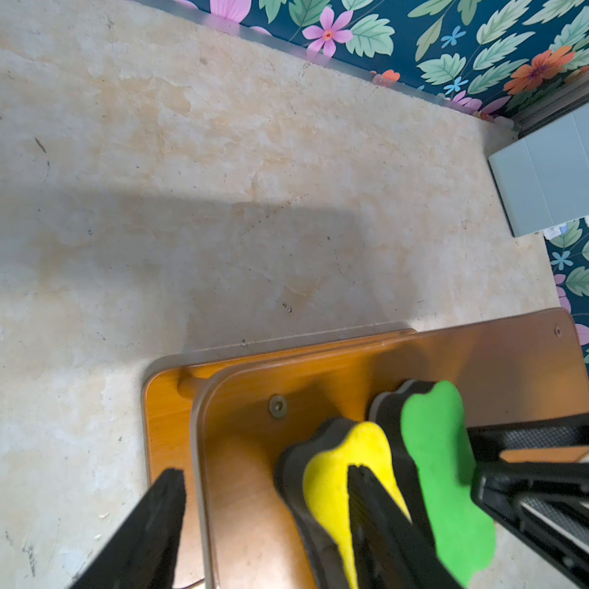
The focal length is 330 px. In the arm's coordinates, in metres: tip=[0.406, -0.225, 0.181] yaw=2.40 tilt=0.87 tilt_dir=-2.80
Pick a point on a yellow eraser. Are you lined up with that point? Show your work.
Yellow eraser: pixel (331, 473)
Spot straight below the gripper: (242, 468)
Offset right in the picture ≈ 0.023 m
Offset up in the picture ≈ -0.001 m
Picture right, in the arm's axes = (cos(yaw), sin(yaw)) = (cos(2.40), sin(2.40)) = (-0.737, 0.675)
Picture up, in the arm's axes = (-sin(yaw), cos(yaw)) = (-0.675, -0.737)
Move = offset right × picture right + offset up × picture up = 0.023 × (-0.737, 0.675) + (-0.001) × (-0.675, -0.737) = (-0.016, 0.016) m
New position = tip + move = (0.406, -0.225) + (-0.016, 0.016) = (0.390, -0.209) m
Distance to move = √((-0.016)² + 0.016²) = 0.023 m
Lined up (within 0.02 m)? 0.023 ≥ 0.02, so no
